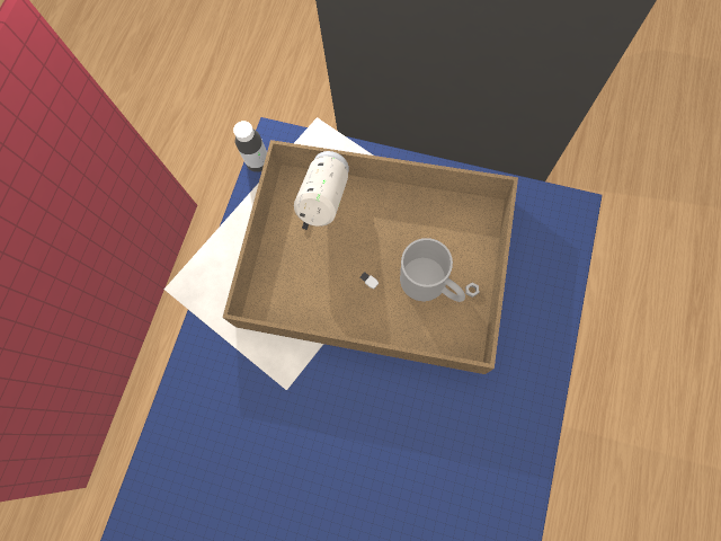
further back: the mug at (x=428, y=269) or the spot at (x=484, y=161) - the spot at (x=484, y=161)
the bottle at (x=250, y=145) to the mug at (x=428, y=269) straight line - 35.1 cm
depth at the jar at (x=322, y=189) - 80.7 cm
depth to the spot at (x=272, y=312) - 88.2 cm
